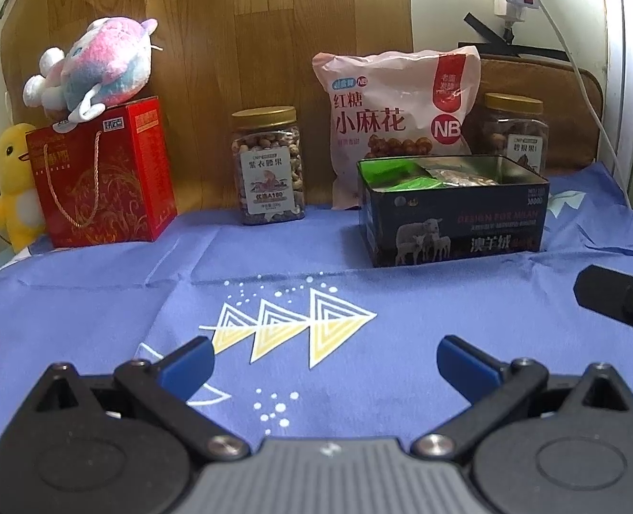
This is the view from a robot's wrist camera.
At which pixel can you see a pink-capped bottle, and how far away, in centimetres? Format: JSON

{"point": null, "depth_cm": null}

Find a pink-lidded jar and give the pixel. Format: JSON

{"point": null}

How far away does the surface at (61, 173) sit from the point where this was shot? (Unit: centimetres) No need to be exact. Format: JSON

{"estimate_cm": 41}

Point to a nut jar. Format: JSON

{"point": [514, 128]}

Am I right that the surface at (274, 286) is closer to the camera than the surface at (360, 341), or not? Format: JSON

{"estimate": false}

